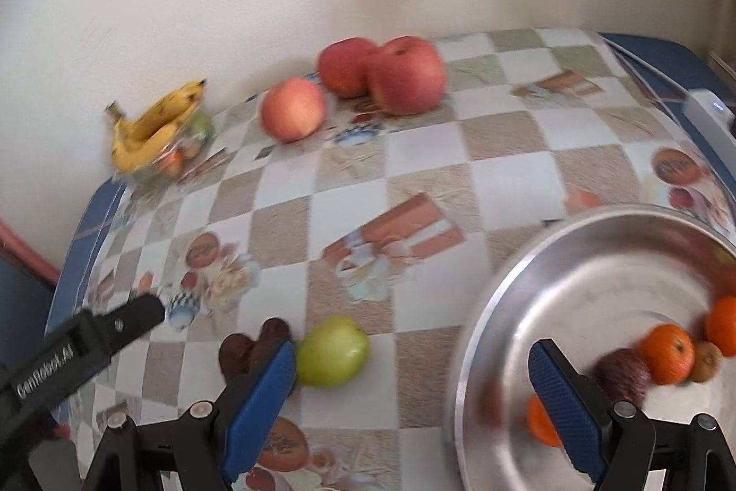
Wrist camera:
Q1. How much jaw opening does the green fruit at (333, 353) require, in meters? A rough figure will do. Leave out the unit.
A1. 0.04

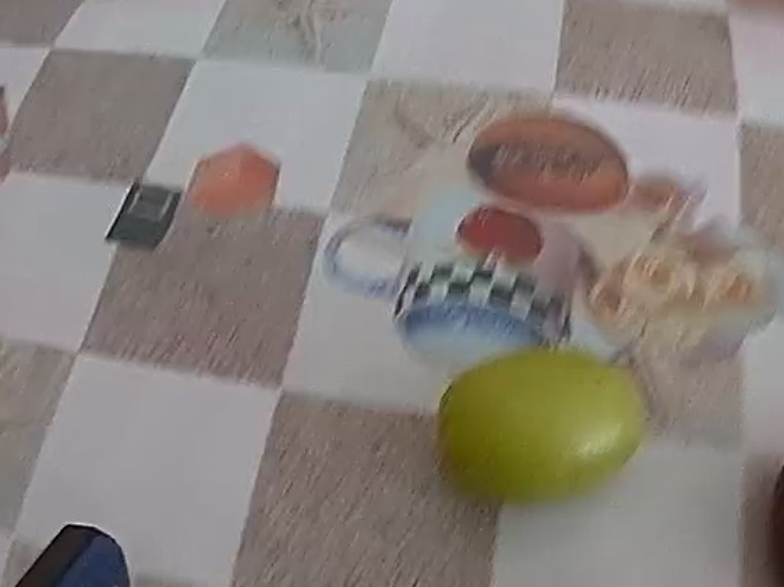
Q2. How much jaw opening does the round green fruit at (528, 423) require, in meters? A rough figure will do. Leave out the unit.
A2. 0.05

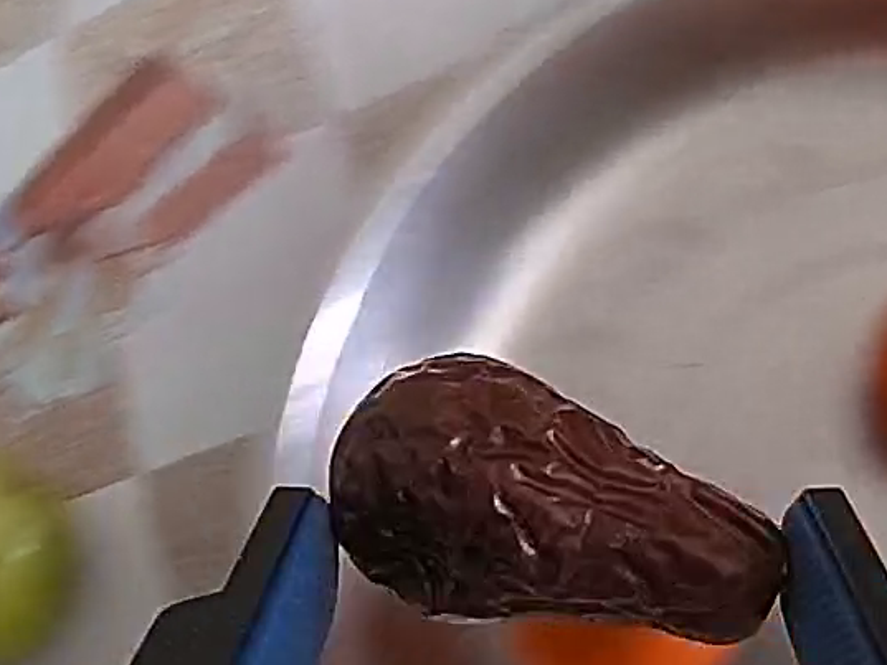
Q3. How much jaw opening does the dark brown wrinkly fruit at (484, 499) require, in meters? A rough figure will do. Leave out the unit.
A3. 0.03

